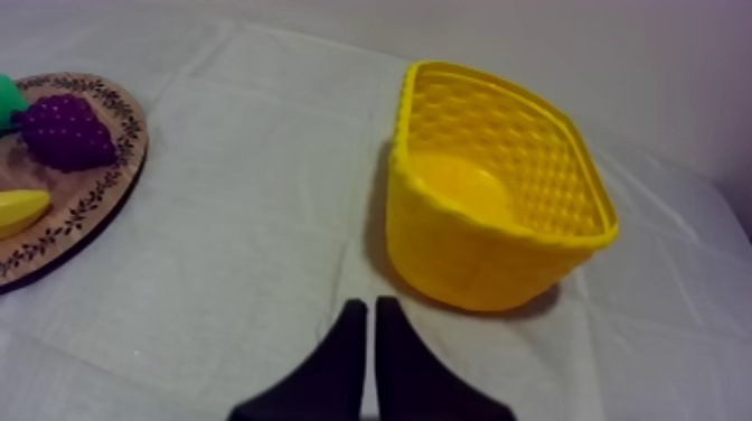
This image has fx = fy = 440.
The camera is 266 millimetres above the table.
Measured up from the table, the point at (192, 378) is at 0 millimetres.
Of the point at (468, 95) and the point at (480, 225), the point at (468, 95) is lower.
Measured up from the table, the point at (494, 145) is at 35 millimetres.
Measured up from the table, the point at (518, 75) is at 34 millimetres.
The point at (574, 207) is 67 millimetres above the table.
